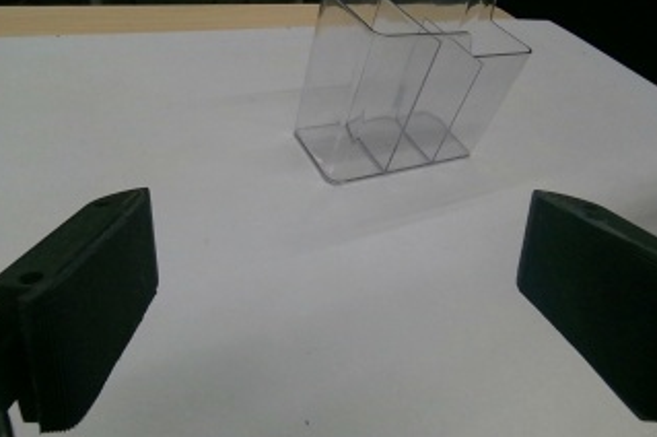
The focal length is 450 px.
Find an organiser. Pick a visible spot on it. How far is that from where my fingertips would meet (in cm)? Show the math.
Where the fingertips would meet: pixel (349, 216), depth ~ 11.2 cm
Organiser: pixel (408, 79), depth ~ 24.7 cm
Forward = object depth - fingertip depth = 24.7 - 11.2 = 13.5 cm
Right of the fingertips ~ 4.5 cm
Down from the fingertips ~ -7.3 cm
Total distance = sqrt(forward**2 + right**2 + down**2) = sqrt(13.5**2 + 4.5**2 + (-7.3)**2) = 16.0 cm
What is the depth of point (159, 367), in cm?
18.7
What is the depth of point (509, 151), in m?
0.35
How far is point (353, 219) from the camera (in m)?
0.27
